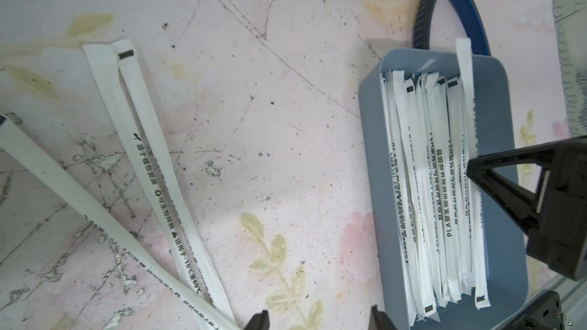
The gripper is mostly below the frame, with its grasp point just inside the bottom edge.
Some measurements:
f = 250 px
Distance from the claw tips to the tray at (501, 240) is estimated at 30.9 centimeters.
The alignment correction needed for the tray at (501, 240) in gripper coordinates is 22.5 centimeters right and 10.4 centimeters down.
